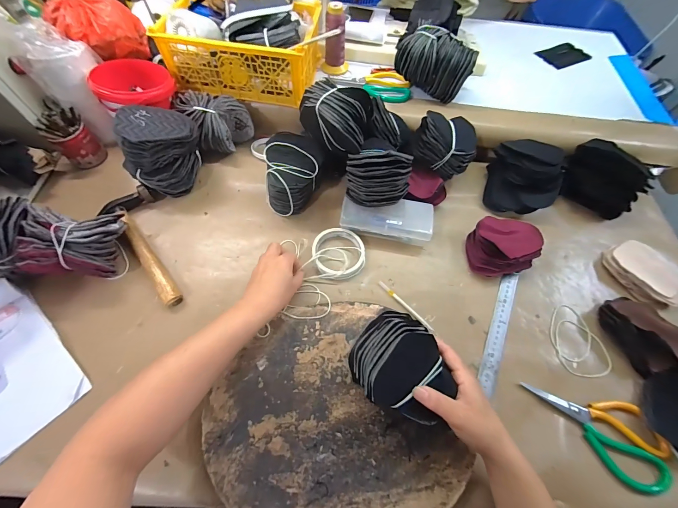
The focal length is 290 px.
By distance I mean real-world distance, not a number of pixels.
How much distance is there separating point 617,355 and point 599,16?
1753mm

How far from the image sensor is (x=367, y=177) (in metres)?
0.459

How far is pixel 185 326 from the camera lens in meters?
0.443

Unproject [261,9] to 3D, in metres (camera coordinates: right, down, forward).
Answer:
(-0.143, -0.450, 0.537)

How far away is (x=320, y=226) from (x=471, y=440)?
380mm

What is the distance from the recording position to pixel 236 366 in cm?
40.8

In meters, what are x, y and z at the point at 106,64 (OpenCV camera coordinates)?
(-0.430, -0.350, 0.540)

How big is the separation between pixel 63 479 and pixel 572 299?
0.712m

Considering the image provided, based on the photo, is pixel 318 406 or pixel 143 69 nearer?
pixel 318 406

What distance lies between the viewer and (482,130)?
600mm

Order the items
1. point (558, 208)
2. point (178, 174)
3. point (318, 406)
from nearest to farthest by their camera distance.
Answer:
point (318, 406)
point (178, 174)
point (558, 208)

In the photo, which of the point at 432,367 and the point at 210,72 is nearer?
the point at 432,367

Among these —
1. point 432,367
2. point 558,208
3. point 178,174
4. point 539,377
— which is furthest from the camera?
point 558,208

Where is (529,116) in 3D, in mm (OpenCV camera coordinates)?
(405, -293, 623)

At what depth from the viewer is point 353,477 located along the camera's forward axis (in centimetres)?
35.2

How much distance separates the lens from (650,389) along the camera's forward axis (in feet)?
1.375

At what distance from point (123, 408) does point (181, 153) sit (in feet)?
1.336

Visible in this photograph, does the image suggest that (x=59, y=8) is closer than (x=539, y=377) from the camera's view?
No

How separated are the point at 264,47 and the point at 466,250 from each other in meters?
0.510

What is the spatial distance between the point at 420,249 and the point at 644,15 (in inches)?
66.60

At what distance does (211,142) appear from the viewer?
56.6 centimetres

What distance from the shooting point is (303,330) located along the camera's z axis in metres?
0.439

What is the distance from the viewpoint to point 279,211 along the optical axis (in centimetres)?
54.4
